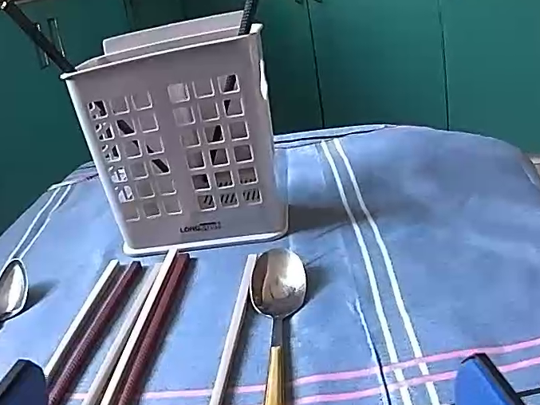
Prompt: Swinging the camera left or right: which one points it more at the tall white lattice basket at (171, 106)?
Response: Left

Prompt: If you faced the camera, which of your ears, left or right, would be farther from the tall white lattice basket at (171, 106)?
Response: Left

